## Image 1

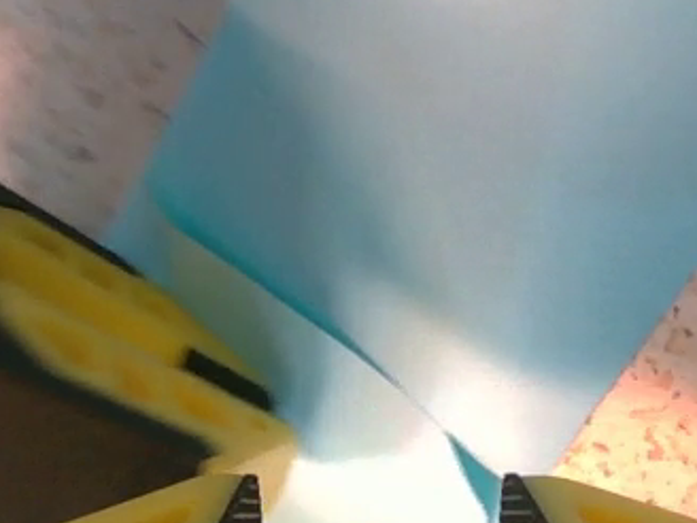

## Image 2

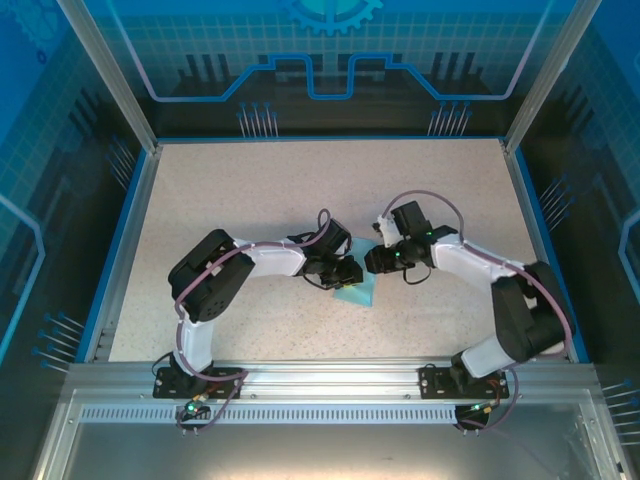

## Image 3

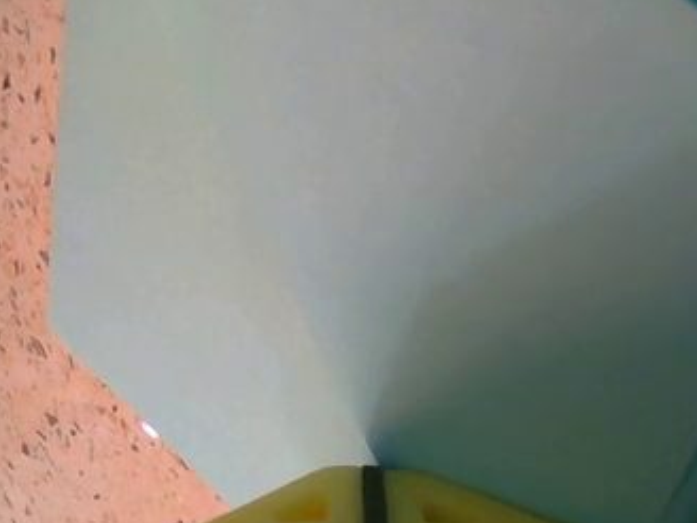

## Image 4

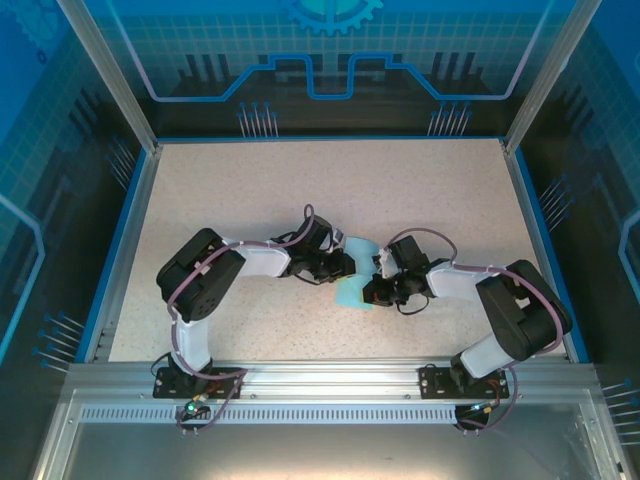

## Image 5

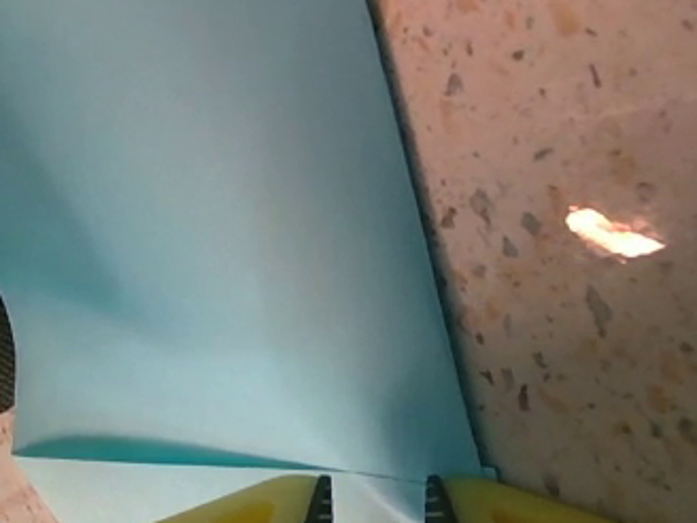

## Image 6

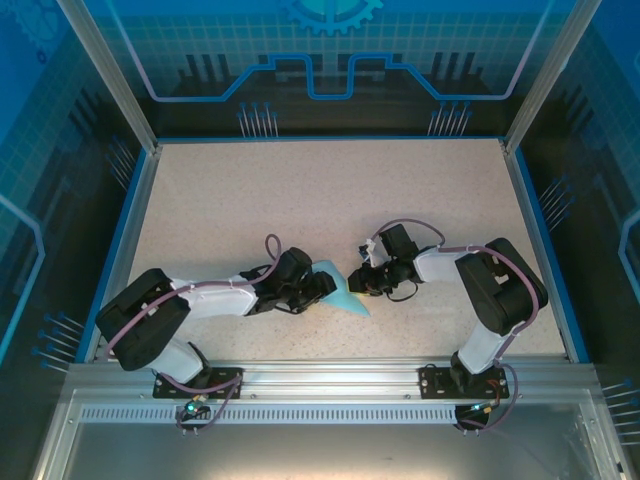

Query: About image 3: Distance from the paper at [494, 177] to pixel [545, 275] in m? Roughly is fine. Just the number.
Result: 0.01
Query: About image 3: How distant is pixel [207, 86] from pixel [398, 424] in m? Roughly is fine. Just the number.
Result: 0.04
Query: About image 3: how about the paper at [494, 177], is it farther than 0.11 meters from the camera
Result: No.
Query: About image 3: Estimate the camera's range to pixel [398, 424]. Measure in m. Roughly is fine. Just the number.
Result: 0.09
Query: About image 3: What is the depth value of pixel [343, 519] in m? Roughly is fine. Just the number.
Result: 0.08
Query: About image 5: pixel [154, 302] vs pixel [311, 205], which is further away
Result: pixel [154, 302]
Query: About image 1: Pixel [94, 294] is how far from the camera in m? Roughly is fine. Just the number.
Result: 0.14
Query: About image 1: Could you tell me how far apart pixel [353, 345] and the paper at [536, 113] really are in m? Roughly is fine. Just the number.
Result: 0.05
